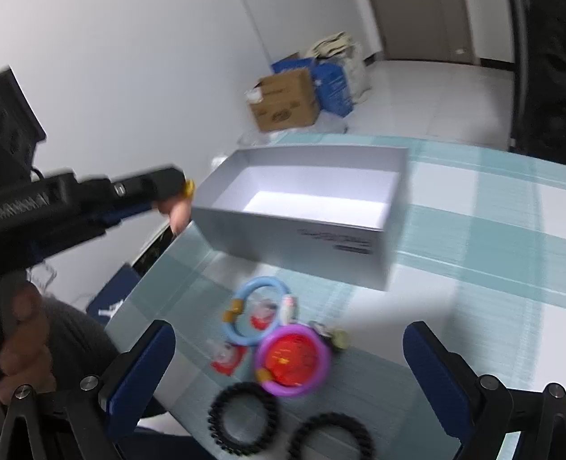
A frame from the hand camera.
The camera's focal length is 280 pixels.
Give the depth of the surface at column 135, row 326 relative to the camera. 242 mm
Please estimate how far the surface at column 117, row 155 lies from the surface at column 225, row 417. 953 mm
Depth of the surface at column 225, row 417 from the viewer? 154 mm
Identify the one closer to the camera: the surface at column 249, row 447 or the surface at column 396, row 112. the surface at column 249, row 447
How far does the camera sit from the surface at column 58, row 192? 87 mm
What's the z-distance of the surface at column 117, row 155 from the camera? 828 mm
Is the surface at column 270, row 42 less than 2000 mm from the camera? Yes or no? yes
